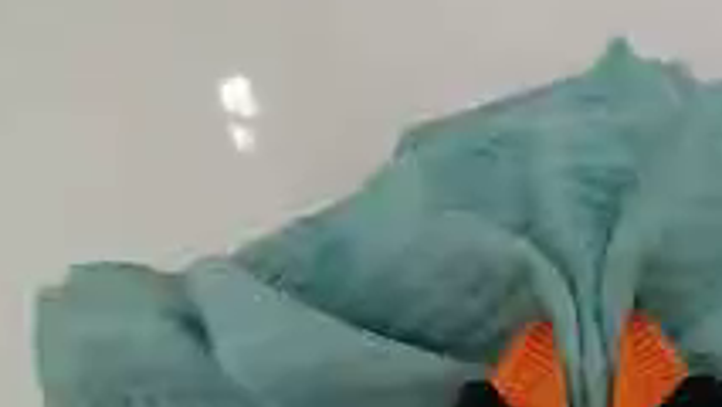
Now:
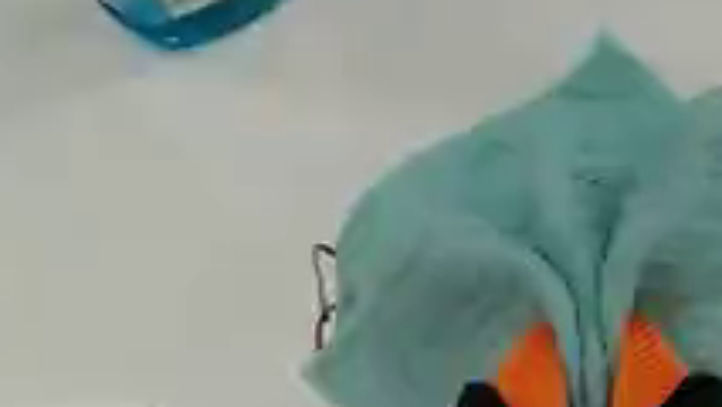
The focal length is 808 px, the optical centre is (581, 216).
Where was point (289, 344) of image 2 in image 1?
out of view
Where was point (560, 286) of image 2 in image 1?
moved
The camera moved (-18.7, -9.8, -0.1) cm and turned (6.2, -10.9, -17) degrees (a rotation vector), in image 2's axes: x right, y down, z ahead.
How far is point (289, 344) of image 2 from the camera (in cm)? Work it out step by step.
Same point in image 1: out of view, so can't triangulate
Depth ~ 31.4 cm
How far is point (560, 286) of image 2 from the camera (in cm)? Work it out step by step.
Same point in image 1: it moved, so can't triangulate
Depth ~ 15.2 cm
